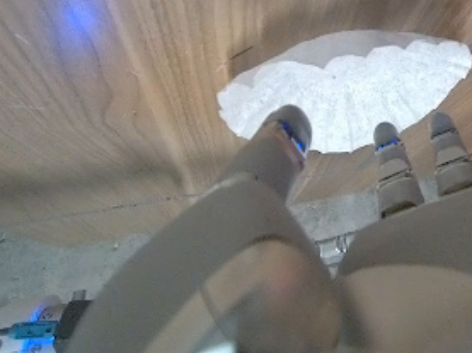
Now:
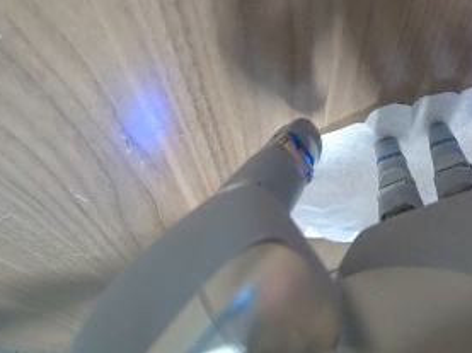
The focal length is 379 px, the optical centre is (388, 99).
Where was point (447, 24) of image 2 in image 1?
out of view
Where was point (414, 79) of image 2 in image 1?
out of view
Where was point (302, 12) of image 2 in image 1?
out of view
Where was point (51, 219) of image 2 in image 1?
out of view
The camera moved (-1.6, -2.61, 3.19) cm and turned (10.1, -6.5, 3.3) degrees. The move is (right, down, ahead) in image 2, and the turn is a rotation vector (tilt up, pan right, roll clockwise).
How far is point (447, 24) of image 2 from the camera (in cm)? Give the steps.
Match in image 1: out of view, so can't triangulate
Depth ≈ 14.7 cm
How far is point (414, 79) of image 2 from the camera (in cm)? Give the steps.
Match in image 1: out of view, so can't triangulate
Depth ≈ 17.0 cm
